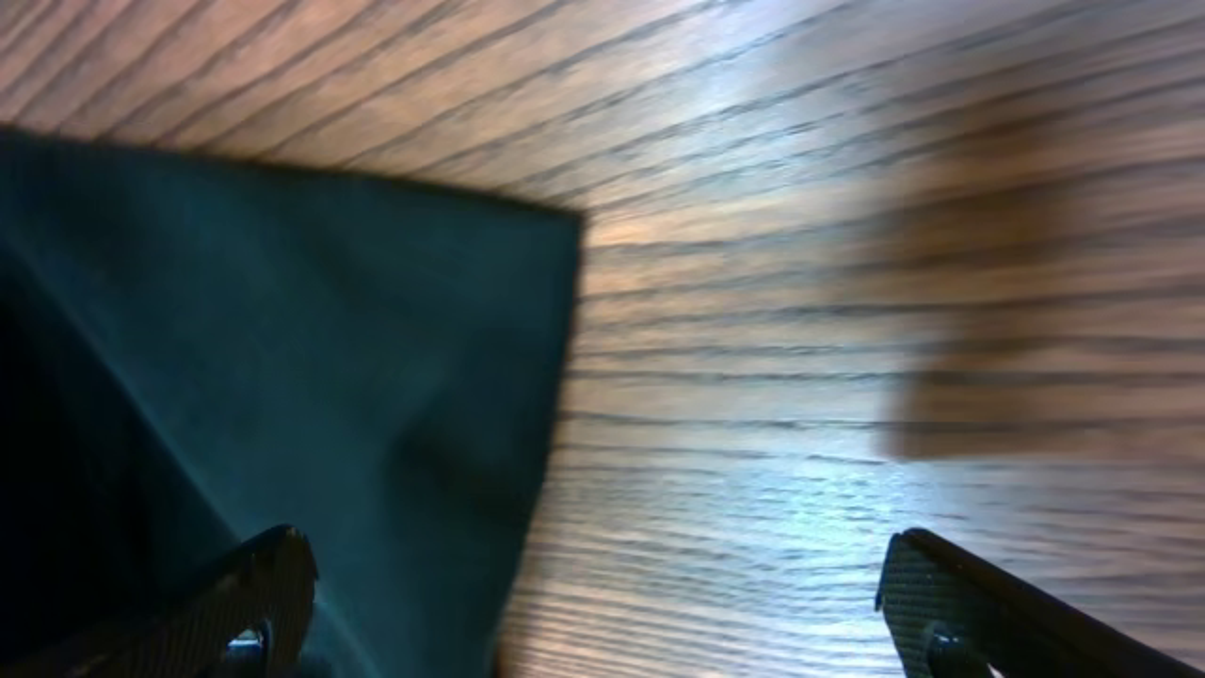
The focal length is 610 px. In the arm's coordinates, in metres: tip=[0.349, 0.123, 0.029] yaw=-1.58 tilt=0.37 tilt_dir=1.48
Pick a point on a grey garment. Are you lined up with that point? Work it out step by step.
Grey garment: at (315, 317)
Going straight down, the gripper lands at: (662, 437)
Gap right in the picture ≈ -0.090 m
Gap up in the picture ≈ 0.014 m
Picture right, in the arm's axes = (cos(yaw), sin(yaw)) = (cos(-1.58), sin(-1.58)) = (-0.009, -1.000)
Picture up, in the arm's axes = (-sin(yaw), cos(yaw)) = (1.000, -0.009)
Move = gap right × picture right + gap up × picture up = -0.090 × (-0.009, -1.000) + 0.014 × (1.000, -0.009) = (0.015, 0.090) m
Target = tip + move = (0.349, 0.123) + (0.015, 0.090) = (0.364, 0.213) m
Distance to move = √(0.015² + 0.090²) = 0.091 m
Lined up (within 0.02 m)? 0.091 ≥ 0.02, so no
